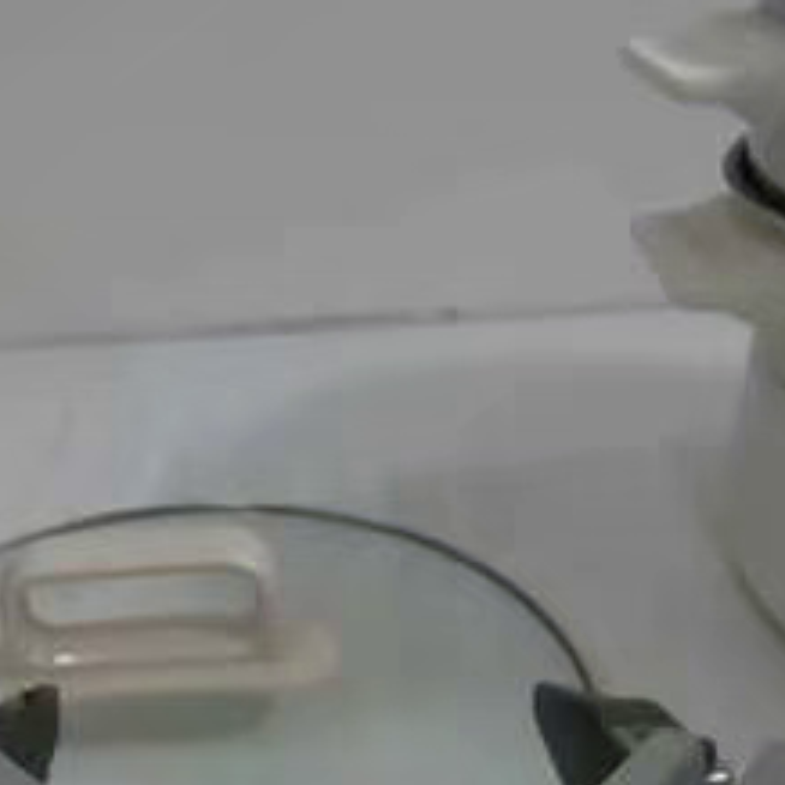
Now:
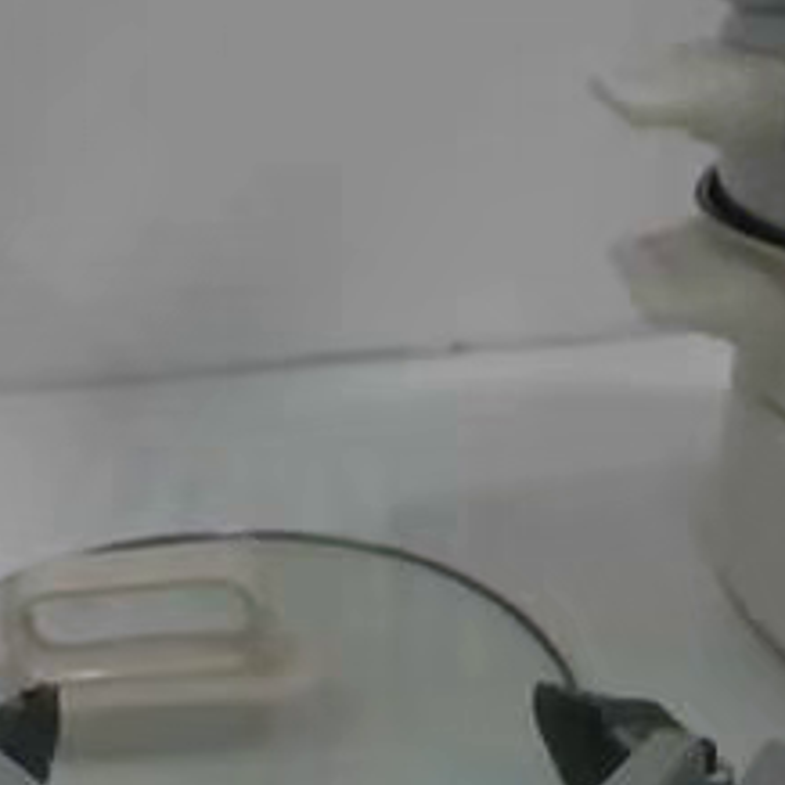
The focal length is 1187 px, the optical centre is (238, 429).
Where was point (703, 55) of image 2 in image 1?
[749, 28]
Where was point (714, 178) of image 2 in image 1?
[744, 153]
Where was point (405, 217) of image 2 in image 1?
[402, 180]
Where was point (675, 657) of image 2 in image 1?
[684, 646]
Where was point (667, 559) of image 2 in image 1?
[673, 543]
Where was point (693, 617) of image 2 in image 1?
[701, 605]
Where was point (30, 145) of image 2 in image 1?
[16, 95]
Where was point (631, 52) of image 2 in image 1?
[640, 15]
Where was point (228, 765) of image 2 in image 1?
[229, 753]
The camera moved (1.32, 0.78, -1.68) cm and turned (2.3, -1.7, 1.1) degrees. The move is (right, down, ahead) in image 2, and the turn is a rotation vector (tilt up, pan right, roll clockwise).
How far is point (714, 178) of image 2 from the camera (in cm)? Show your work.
Match in image 1: (744, 153)
Lens distortion: small
Corrected for the turn = (744, 153) rotated by (-2.3, 1.7, -1.1) degrees = (777, 190)
Parallax in x = 777 - 714 = 63 px
Pixels from centre = 777 - 238 = 539 px
Depth = (focal length * move right - pixels from centre * move ahead) / parallax = (1187 * 1.32 - 539 * (-1.68)) / 63 = (1566.84 - (-905.52)) / 63 = 2472.36 / 63 = 39.2 cm
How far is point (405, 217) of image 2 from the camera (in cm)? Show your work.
Match in image 1: (402, 180)
Lens distortion: small
Corrected for the turn = (402, 180) rotated by (-2.3, 1.7, -1.1) degrees = (432, 225)
Parallax in x = 432 - 405 = 27 px
Pixels from centre = 432 - 238 = 194 px
Depth = (focal length * move right - pixels from centre * move ahead) / parallax = (1187 * 1.32 - 194 * (-1.68)) / 27 = (1566.84 - (-325.92)) / 27 = 1892.76 / 27 = 70.1 cm
